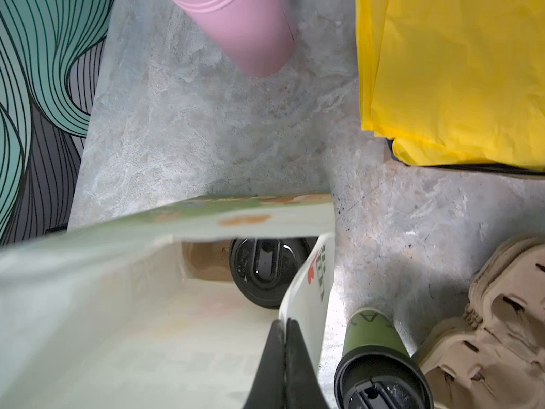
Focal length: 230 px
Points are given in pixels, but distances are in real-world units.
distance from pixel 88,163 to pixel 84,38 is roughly 21cm
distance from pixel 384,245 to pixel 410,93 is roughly 18cm
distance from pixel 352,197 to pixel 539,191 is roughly 21cm
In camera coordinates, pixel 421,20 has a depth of 20cm.
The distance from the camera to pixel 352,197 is 31cm.
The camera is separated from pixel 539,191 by 25cm.
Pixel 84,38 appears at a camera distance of 44cm.
